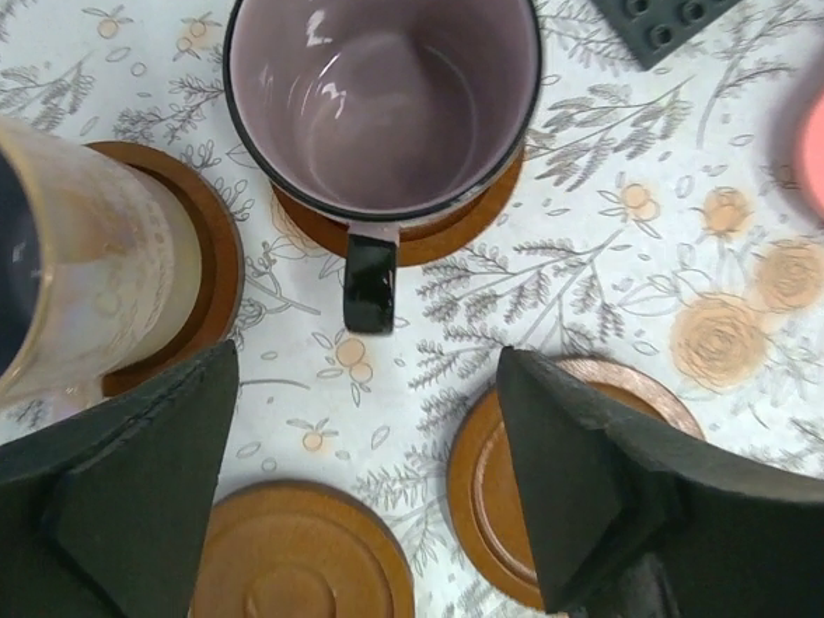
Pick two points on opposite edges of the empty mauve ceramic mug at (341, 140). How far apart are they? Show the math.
Real size: about 7.9 cm
Opposite edges: (241, 140), (524, 140)
Size in pixels = 524 - 241 = 283 px
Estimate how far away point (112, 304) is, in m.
0.17
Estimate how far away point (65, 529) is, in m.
0.07
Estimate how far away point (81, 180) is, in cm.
16.4
